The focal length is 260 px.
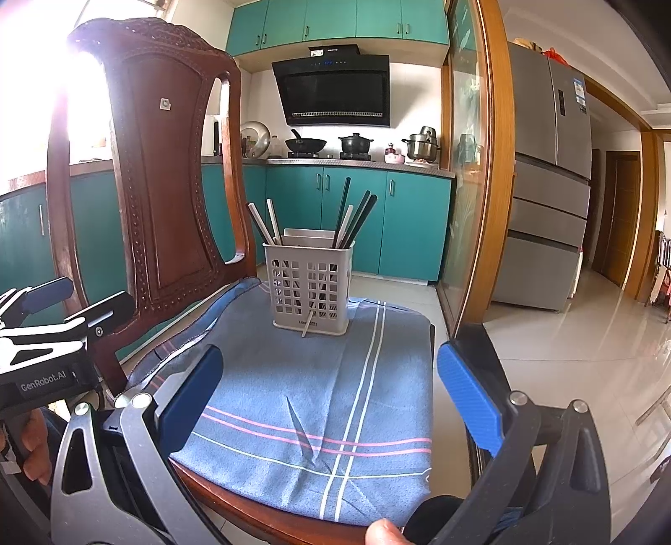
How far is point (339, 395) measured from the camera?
0.301 metres

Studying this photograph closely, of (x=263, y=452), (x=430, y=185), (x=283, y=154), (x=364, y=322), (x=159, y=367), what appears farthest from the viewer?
(x=283, y=154)

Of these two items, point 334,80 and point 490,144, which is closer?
point 490,144

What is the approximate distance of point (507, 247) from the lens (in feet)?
4.339

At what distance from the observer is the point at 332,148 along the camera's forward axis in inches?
77.09

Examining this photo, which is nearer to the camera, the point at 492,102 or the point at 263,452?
the point at 263,452

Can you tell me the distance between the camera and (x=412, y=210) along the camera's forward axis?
61.81 inches

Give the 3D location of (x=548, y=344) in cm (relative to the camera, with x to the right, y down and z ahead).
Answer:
(124.8, 42.0, 105.2)

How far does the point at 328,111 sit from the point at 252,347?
2.014 m

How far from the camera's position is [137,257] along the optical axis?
0.959 ft

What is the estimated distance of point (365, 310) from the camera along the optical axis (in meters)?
0.506

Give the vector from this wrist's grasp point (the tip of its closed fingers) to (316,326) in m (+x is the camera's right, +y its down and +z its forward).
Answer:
(-0.027, 0.058, 0.312)

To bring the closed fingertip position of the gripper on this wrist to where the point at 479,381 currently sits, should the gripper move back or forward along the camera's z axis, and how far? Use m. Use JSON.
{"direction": "back", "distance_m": 0.053}

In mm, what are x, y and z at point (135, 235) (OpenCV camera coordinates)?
(-280, -52, 288)

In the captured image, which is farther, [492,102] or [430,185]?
[430,185]

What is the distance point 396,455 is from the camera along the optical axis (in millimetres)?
205

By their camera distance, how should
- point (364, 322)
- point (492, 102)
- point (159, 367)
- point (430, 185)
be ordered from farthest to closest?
1. point (430, 185)
2. point (492, 102)
3. point (364, 322)
4. point (159, 367)

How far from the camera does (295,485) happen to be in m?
0.180

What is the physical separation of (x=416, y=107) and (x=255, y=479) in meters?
2.341

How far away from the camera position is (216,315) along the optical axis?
446mm

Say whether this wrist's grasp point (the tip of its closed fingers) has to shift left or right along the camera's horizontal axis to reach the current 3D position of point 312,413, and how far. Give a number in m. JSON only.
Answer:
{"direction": "left", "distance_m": 0.024}

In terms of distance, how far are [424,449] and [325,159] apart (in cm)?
163.8

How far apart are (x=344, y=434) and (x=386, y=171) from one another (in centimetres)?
154.9

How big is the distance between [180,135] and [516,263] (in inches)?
68.78

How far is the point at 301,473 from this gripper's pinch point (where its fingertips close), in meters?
0.175

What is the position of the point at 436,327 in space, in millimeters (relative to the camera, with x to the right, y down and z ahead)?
(548, 289, 1256)

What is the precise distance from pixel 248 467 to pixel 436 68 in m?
2.569
